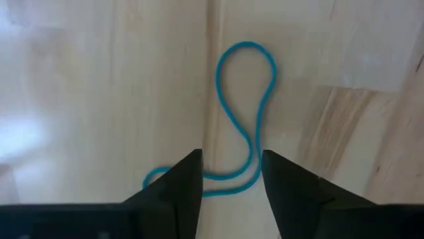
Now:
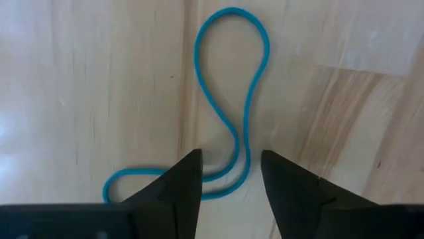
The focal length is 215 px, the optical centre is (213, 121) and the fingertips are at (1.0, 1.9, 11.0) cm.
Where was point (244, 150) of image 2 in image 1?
[256, 154]
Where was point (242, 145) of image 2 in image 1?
[254, 149]
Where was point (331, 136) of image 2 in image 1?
[332, 143]
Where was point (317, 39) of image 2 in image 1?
[317, 64]
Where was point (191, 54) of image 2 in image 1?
[213, 76]
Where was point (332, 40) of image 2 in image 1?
[329, 64]
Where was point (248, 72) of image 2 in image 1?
[259, 90]
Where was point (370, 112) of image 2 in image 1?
[366, 123]
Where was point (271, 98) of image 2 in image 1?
[279, 111]
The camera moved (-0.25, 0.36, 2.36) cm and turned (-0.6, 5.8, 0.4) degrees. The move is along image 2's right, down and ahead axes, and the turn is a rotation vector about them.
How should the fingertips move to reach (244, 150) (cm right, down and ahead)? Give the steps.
In image 1: (256, 154)
Lens distortion: small
Without the rotation = (256, 154) rotated by (0.6, -5.8, -0.4) degrees = (234, 151)
Parallax in x = 234 - 244 = -10 px
Pixels from centre = 234 - 213 = 21 px
Depth = (focal length * move right - pixels from centre * move ahead) / parallax = (215 * (-0.25) - 21 * 2.36) / (-10) = (-53.75 - 49.56) / (-10) = -103.31 / (-10) = 10.3 cm
Right of the camera = (x - centre x) * depth / focal length = (244 - 213) * 10.3 / 215 = 1.5 cm
Down from the camera = (y - centre y) * depth / focal length = (150 - 121) * 10.3 / 215 = 1.4 cm
Offset = (right, down, depth) - fingertips = (1.5, 1.4, 10.3) - (1.0, 1.9, 11.0) = (0.5, -0.5, -0.7) cm
If I closed now, would that point be between the fingertips? yes
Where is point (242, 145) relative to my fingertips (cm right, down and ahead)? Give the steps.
In image 1: (254, 149)
Lens distortion: small
Without the rotation = (254, 149) rotated by (0.6, -5.8, -0.4) degrees = (232, 146)
Parallax in x = 232 - 242 = -10 px
Pixels from centre = 232 - 213 = 19 px
Depth = (focal length * move right - pixels from centre * move ahead) / parallax = (215 * (-0.25) - 19 * 2.36) / (-10) = (-53.75 - 44.84) / (-10) = -98.59 / (-10) = 9.9 cm
Right of the camera = (x - centre x) * depth / focal length = (242 - 213) * 9.9 / 215 = 1.3 cm
Down from the camera = (y - centre y) * depth / focal length = (145 - 121) * 9.9 / 215 = 1.1 cm
Offset = (right, down, depth) - fingertips = (1.3, 1.1, 9.9) - (1.0, 1.9, 11.0) = (0.3, -0.8, -1.1) cm
If I closed now, would that point be between the fingertips? maybe
